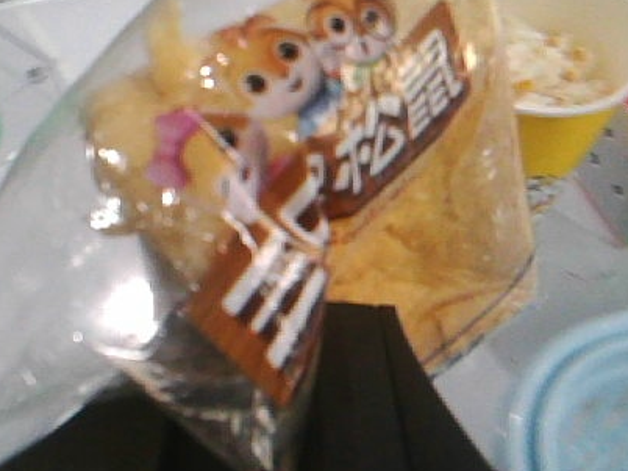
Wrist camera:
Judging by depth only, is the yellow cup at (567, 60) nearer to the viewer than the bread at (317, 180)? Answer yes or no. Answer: no
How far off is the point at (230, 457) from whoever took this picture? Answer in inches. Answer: 3.3 inches
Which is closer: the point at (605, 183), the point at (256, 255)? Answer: the point at (256, 255)
